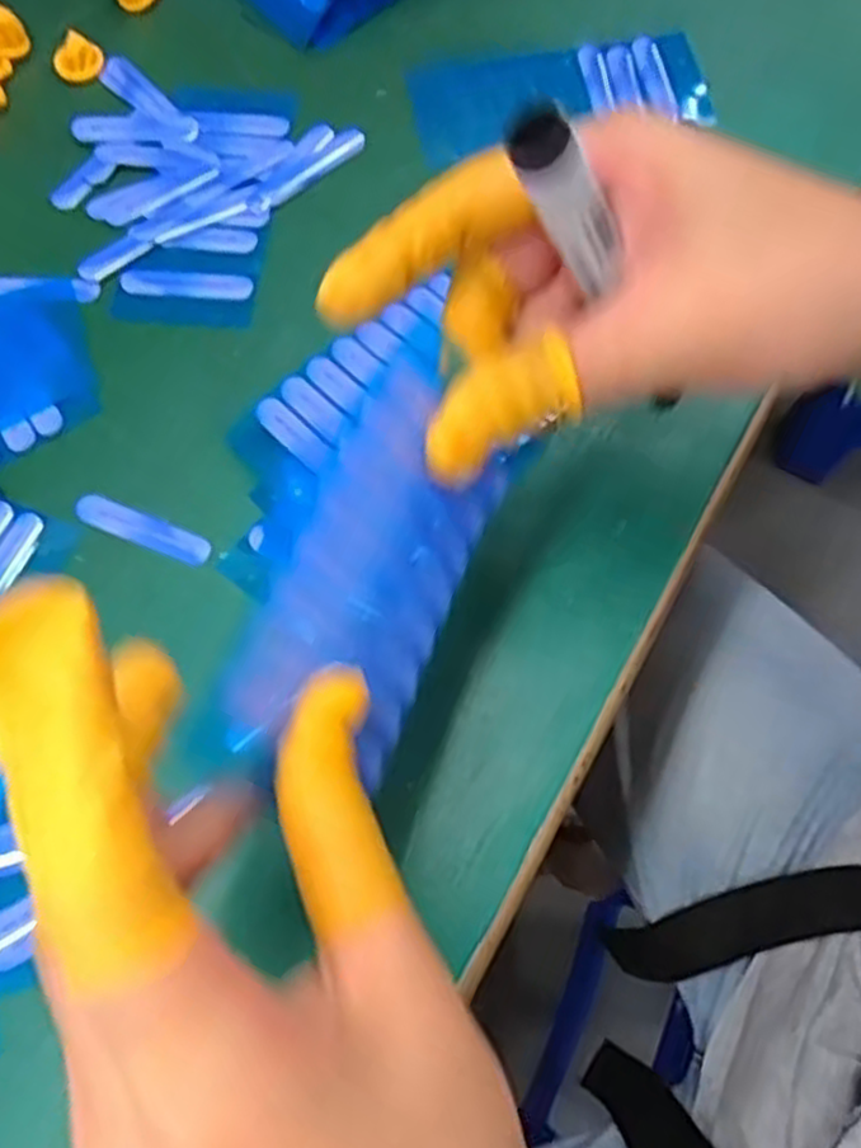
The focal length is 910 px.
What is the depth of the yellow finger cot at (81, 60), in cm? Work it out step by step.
Edge pixels: (56, 48), (100, 74)
True size ~ 2.2 cm
Size in pixels = sqrt((100 - 56)**2 + (74 - 48)**2) = 51 px
Depth = focal length * true size / size in pixels = 910 * 2.2 / 51 = 39.3 cm
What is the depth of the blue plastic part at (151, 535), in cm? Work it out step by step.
Edge pixels: (76, 504), (209, 555)
True size ~ 4.9 cm
Size in pixels = sqrt((209 - 76)**2 + (555 - 504)**2) = 142 px
Depth = focal length * true size / size in pixels = 910 * 4.9 / 142 = 31.4 cm
